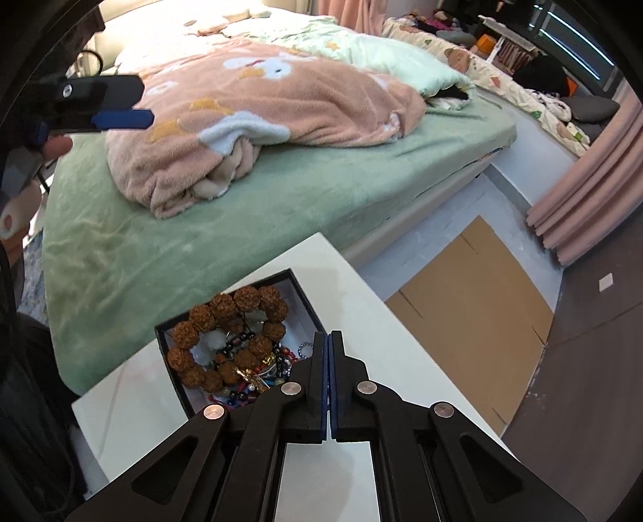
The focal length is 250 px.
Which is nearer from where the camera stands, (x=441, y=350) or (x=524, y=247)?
(x=441, y=350)

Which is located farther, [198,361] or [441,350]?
[441,350]

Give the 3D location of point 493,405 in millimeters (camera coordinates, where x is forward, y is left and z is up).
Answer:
(634, -593, -455)

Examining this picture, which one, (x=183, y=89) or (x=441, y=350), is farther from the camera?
(x=441, y=350)

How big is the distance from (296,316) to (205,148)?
0.740 ft

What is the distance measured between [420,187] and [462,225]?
67.3 centimetres

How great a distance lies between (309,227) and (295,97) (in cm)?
22.7

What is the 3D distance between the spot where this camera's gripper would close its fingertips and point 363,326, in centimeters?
11.8

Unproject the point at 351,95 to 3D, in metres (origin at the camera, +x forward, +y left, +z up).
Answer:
(0.346, -0.046, 0.315)

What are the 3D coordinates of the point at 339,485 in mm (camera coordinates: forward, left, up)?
(167, -14, -191)

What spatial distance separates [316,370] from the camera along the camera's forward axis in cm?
9.8

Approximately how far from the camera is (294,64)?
322 millimetres

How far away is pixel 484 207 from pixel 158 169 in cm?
137.5

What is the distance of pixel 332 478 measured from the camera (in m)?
0.170

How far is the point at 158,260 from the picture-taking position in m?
0.231

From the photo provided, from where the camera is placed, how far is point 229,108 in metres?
0.255

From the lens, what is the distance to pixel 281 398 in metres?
0.078

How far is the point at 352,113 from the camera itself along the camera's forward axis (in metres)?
0.361

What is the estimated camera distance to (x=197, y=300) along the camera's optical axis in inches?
9.03

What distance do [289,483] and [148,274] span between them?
0.834ft

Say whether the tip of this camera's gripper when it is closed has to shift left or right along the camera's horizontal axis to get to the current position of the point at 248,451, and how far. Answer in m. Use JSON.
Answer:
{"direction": "left", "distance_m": 0.022}

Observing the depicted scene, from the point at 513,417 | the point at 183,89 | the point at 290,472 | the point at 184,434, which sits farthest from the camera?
the point at 513,417

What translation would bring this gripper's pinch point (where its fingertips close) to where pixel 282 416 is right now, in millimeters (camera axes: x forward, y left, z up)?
(-58, 15, -10)

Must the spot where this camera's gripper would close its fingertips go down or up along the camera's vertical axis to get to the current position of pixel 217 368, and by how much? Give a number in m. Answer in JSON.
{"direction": "down", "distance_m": 0.039}

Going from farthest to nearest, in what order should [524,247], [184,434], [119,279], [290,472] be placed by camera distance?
[524,247] > [119,279] > [290,472] > [184,434]

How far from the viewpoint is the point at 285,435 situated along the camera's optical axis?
7.0 cm

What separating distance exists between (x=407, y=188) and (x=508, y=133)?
0.950 m
